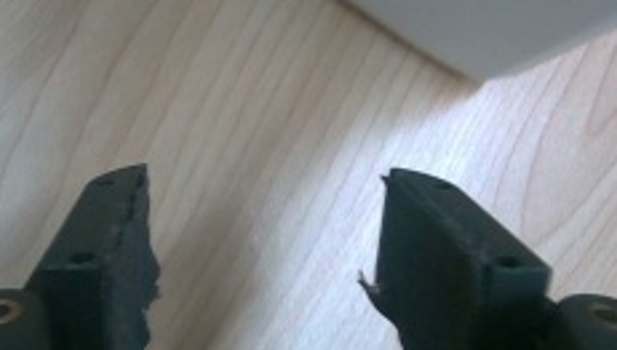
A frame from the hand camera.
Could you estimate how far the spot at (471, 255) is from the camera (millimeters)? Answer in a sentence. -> Its depth is about 81 millimeters.
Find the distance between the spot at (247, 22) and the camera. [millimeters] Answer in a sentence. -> Its depth is about 157 millimeters.
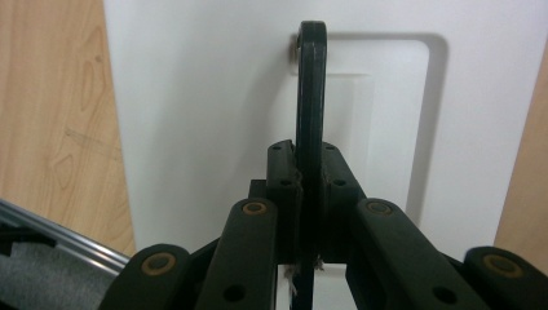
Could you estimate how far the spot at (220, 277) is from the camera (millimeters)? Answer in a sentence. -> Its depth is about 53 millimeters.
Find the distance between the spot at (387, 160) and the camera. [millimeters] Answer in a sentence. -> Its depth is about 186 millimeters.
